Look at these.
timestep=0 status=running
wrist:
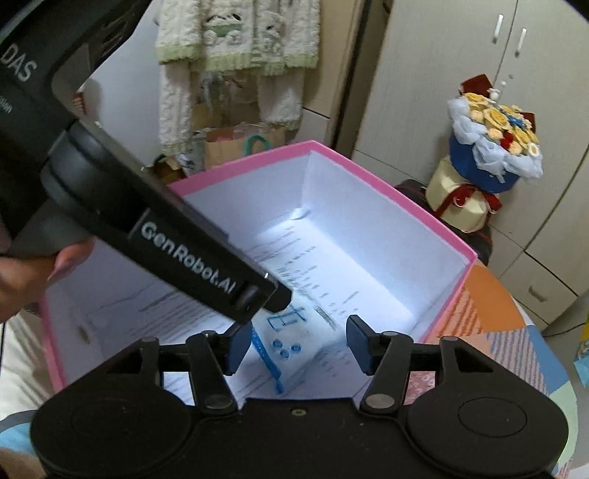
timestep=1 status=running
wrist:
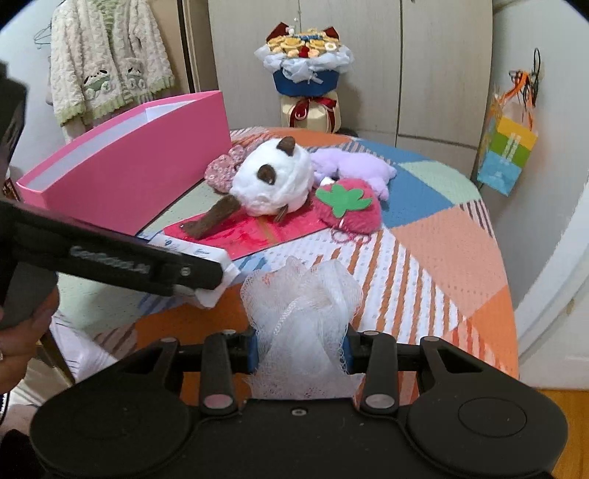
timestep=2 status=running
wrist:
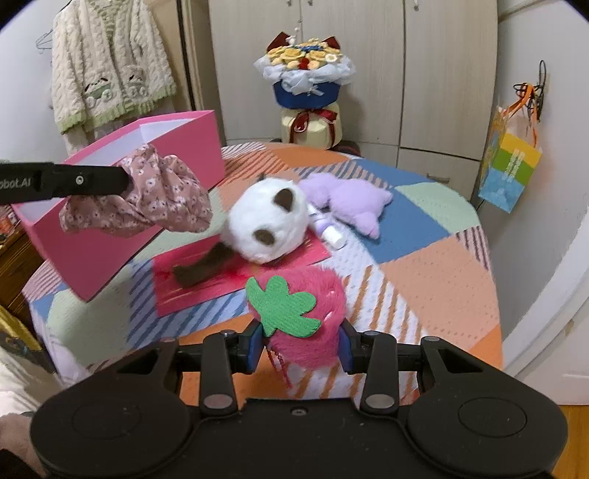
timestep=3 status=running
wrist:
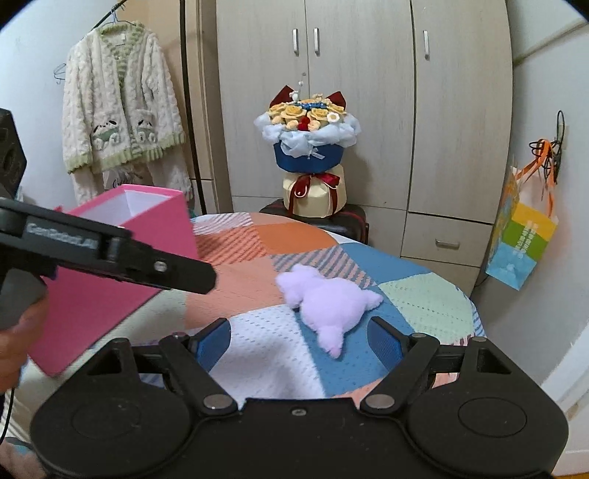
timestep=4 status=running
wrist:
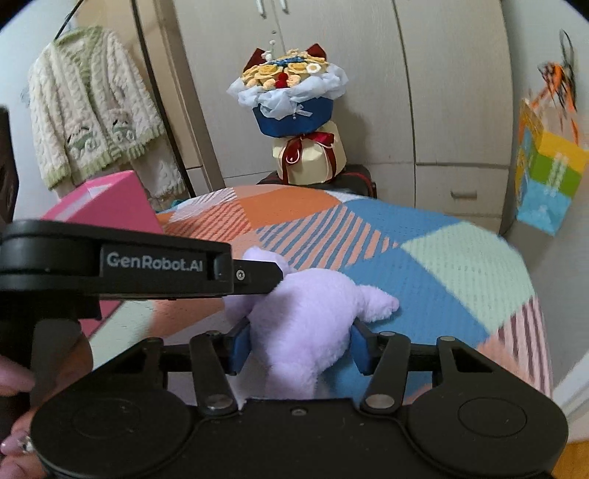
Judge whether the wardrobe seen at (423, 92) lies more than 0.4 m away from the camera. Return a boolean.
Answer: True
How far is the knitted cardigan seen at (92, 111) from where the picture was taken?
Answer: 0.702 m
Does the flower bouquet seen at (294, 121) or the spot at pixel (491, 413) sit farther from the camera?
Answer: The flower bouquet seen at (294, 121)
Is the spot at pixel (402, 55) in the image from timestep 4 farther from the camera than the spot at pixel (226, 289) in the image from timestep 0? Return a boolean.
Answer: True
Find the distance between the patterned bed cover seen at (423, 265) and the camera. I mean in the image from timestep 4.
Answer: 0.220 m
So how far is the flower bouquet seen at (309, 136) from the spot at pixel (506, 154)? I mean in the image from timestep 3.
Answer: 0.688 m
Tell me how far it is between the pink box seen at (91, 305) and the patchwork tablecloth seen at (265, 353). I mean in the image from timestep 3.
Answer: 0.208 m
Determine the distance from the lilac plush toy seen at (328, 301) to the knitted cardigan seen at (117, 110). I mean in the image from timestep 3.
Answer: 1.105 m
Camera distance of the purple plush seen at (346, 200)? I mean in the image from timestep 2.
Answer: 0.290 m
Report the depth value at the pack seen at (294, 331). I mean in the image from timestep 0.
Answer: 0.225 m
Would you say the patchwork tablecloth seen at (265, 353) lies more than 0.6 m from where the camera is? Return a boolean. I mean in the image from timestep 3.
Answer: False
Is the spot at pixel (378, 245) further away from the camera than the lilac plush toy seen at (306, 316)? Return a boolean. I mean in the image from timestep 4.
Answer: True
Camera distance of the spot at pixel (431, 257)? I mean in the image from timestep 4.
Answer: 0.227 m
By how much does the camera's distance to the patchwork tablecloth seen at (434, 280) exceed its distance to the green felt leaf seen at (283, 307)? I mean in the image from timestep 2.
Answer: 0.120 m
